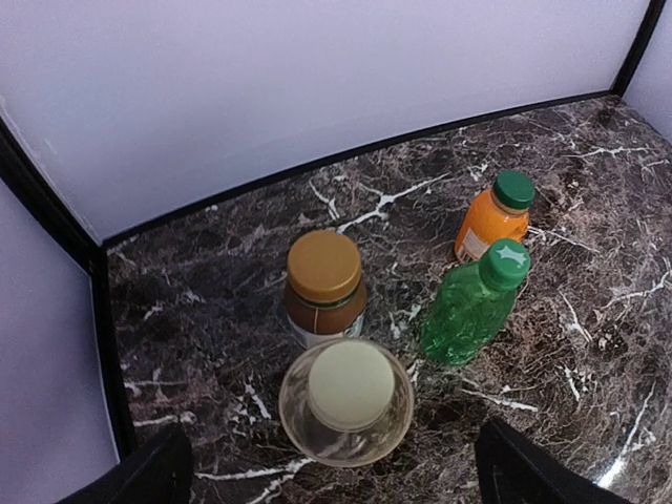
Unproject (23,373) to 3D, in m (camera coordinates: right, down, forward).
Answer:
(-0.256, 0.101, 0.217)

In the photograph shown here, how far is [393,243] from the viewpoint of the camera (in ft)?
1.32

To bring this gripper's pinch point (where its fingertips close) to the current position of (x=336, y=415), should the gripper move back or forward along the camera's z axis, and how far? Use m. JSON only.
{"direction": "forward", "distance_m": 0.021}

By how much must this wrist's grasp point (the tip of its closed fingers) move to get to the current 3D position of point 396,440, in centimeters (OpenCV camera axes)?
(2.9, 3.0, 5.4)

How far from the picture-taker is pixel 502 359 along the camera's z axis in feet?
1.06

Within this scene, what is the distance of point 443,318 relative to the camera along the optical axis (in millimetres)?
264

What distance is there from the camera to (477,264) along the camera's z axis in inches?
9.27

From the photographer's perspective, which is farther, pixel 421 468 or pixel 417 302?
pixel 417 302

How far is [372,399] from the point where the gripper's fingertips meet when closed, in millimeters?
26

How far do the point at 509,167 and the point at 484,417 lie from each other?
35.1cm

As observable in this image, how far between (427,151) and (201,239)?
32.7cm

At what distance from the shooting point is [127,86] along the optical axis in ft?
0.98

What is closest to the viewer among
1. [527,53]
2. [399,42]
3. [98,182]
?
[98,182]

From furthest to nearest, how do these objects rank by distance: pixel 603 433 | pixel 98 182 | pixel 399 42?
pixel 399 42 > pixel 98 182 > pixel 603 433

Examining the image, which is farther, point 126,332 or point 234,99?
point 234,99

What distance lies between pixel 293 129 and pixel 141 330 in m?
0.30

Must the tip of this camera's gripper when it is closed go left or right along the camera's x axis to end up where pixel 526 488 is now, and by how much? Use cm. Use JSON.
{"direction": "right", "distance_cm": 3.8}

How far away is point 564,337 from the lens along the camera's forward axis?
330 mm

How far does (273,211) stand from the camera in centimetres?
43.0

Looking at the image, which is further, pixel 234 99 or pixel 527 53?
pixel 527 53

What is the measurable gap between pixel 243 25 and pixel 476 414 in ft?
1.44

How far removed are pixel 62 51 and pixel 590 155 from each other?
0.75m

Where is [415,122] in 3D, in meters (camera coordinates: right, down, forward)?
(0.135, -0.201, 0.517)

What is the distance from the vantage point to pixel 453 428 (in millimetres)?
290

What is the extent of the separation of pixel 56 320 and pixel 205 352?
17.1 cm

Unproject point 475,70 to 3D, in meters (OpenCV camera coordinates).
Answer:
(0.227, -0.280, 0.473)

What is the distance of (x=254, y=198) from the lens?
0.44m
